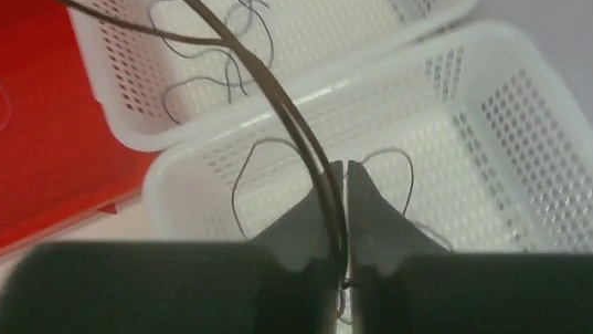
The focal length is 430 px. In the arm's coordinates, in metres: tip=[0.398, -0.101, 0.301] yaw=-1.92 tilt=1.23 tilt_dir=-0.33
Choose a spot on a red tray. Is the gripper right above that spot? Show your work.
Red tray: at (61, 168)
Going straight down, the gripper lands at: (359, 244)
Gap right in the image ≈ -0.311 m
Gap up in the image ≈ 0.077 m
Image right, in the arm's axes = (cos(yaw), sin(yaw)) = (cos(-1.92), sin(-1.92)) = (-0.342, -0.940)
Image up, in the arm's axes = (-sin(yaw), cos(yaw)) = (0.940, -0.342)
Move = gap right × image right + gap up × image up = -0.311 × (-0.342, -0.940) + 0.077 × (0.940, -0.342) = (0.179, 0.266) m
Target = tip + move = (0.398, -0.101) + (0.179, 0.266) = (0.577, 0.165) m
Length of the move = √(0.179² + 0.266²) = 0.321 m
Lined up (within 0.02 m)? 0.321 ≥ 0.02, so no
